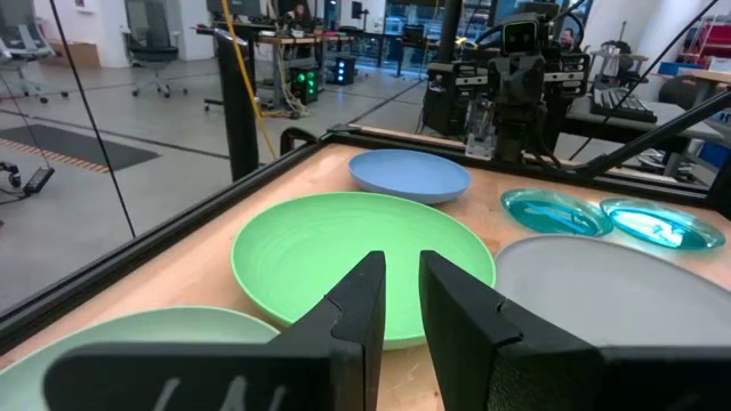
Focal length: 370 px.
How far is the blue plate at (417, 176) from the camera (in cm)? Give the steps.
Actual size ~ 19.2 cm
Opposite edges: (351, 161), (468, 188)
Size in pixels = sqrt((468 - 351)**2 + (188 - 161)**2) = 120 px
Depth = focal length * actual size / size in pixels = 370 * 19.2 / 120 = 59.2 cm
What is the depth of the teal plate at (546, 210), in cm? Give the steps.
Actual size ~ 14.9 cm
Opposite edges: (505, 208), (606, 217)
Size in pixels = sqrt((606 - 505)**2 + (217 - 208)**2) = 101 px
Depth = focal length * actual size / size in pixels = 370 * 14.9 / 101 = 54.6 cm
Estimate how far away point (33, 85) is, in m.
3.895
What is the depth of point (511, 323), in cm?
6.3
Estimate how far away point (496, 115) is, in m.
0.711
